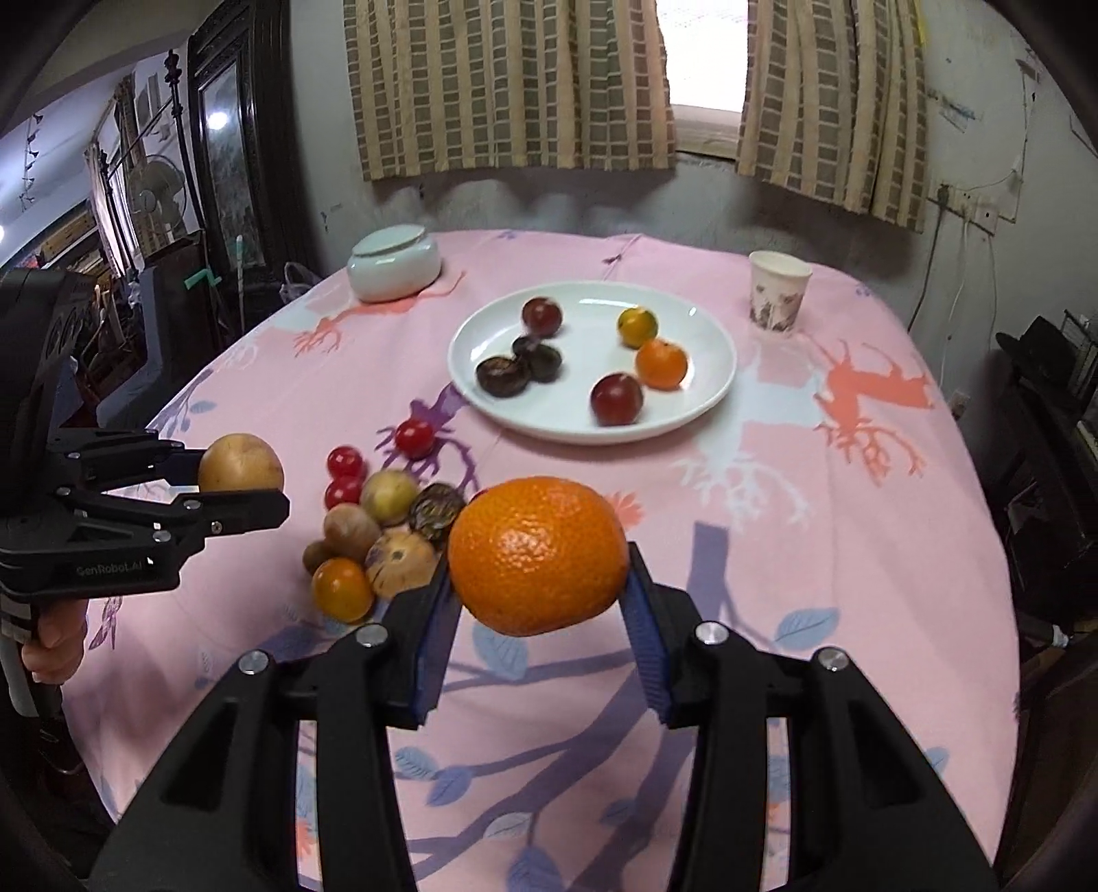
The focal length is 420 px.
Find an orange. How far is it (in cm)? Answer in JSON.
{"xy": [539, 552], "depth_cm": 9.4}
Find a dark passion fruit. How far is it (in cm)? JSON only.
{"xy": [501, 376], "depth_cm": 33.8}
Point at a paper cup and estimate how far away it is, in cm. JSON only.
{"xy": [779, 276], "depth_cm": 35.2}
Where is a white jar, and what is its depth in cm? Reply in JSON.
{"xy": [394, 261], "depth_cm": 50.0}
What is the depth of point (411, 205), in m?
1.158
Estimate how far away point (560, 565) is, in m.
0.093
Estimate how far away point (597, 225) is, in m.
1.030
